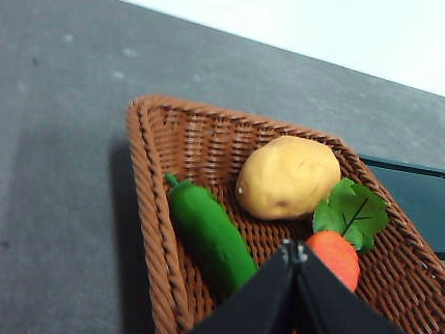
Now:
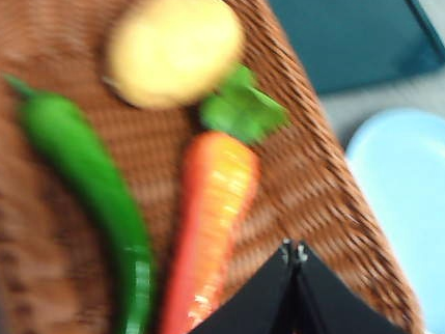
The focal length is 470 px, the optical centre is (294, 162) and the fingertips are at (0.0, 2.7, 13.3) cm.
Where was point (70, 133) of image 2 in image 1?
[208, 207]
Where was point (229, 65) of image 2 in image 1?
[334, 184]
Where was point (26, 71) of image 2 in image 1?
[177, 177]
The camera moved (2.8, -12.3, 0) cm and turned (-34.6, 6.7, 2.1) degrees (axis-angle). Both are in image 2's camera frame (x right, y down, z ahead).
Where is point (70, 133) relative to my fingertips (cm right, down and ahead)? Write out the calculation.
Match in image 1: (208, 207)
Lens distortion: small
With the camera's turn undone = (208, 207) rotated by (34.6, -6.7, -2.1) degrees = (128, -99)
Parallax in y = -99 - 133 = -232 px
Pixels from centre = -99 - 162 = -261 px
Depth = (focal length * move down - pixels from centre * move ahead) / parallax = (470 * (-12.3) - (-261) * 0) / (-232) = (-5781 - 0) / (-232) = -5781 / (-232) = 24.9 cm
Right of the camera = (x - centre x) * depth / focal length = (70 - 294) * 24.9 / 470 = -11.9 cm
Down from the camera = (y - centre y) * depth / focal length = (133 - 162) * 24.9 / 470 = -1.5 cm
From the fingertips = (right, down, depth) - fingertips = (-11.9, -1.5, 24.9) - (0.0, 2.7, 13.3) = (-11.9, -4.2, 11.6) cm
Would closing now pinch that exact spot? no
